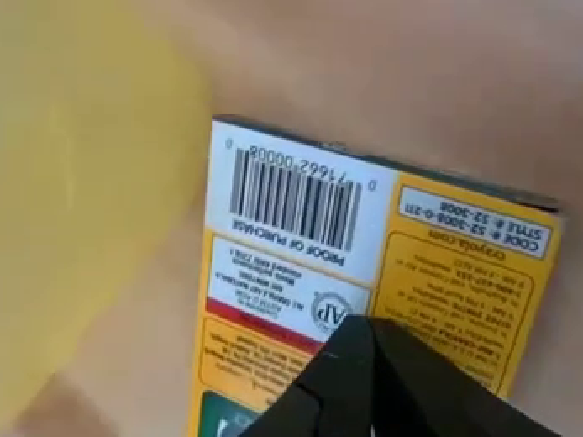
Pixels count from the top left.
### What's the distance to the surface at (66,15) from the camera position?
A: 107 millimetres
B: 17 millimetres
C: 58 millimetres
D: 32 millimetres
A

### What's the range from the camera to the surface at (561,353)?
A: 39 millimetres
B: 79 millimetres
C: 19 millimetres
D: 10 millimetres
B

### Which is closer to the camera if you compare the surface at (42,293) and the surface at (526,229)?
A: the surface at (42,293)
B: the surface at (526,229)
B

